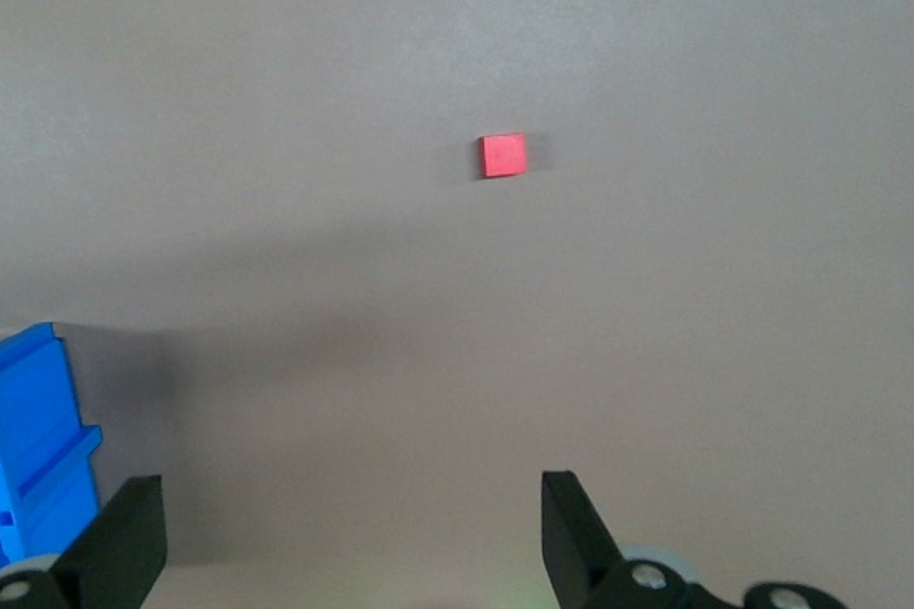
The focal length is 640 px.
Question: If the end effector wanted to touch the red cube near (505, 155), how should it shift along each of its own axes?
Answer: 4.4 in to the right, 3.8 in up, 16.3 in forward

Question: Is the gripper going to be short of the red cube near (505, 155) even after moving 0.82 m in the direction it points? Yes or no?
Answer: no

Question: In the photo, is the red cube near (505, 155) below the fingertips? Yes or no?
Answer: no

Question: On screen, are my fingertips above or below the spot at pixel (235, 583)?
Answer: above

